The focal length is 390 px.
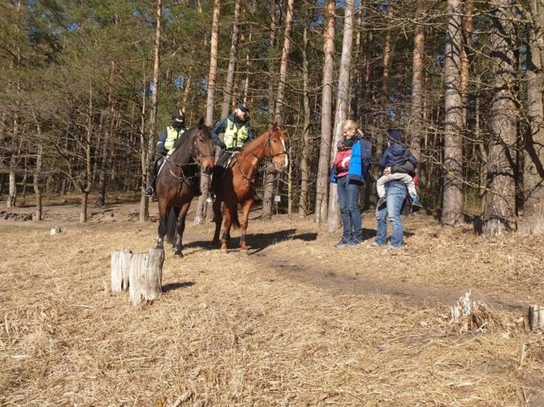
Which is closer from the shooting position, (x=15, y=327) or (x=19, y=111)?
(x=15, y=327)

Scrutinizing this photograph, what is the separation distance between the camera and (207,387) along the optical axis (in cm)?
257

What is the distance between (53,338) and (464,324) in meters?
3.65

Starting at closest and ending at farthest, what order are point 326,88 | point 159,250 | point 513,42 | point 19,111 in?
point 159,250 → point 513,42 → point 326,88 → point 19,111

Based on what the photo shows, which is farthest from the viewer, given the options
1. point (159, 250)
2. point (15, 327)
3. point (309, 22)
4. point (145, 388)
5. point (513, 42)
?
point (309, 22)

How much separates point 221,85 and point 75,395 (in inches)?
541

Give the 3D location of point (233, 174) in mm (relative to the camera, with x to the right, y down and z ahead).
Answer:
(-847, -633, 8461)

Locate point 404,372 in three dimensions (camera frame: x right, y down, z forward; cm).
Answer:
(92, 118, 268)

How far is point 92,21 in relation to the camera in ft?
78.0

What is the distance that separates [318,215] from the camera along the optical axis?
12250 mm

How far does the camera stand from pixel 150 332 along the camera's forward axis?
353cm

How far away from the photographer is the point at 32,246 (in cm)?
957

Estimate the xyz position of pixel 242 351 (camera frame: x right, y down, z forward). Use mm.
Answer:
(-239, 1195, 3105)

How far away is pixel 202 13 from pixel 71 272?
12.0 meters

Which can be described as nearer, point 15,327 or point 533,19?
point 15,327

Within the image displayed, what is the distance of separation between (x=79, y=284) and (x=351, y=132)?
570 cm

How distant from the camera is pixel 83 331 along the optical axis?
12.0 ft

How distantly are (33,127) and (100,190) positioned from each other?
7751mm

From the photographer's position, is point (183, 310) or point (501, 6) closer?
point (183, 310)

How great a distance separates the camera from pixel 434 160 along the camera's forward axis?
7.54 m

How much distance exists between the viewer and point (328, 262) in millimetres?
6988

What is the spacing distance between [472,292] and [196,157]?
5.34 metres

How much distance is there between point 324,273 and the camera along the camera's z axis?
242 inches
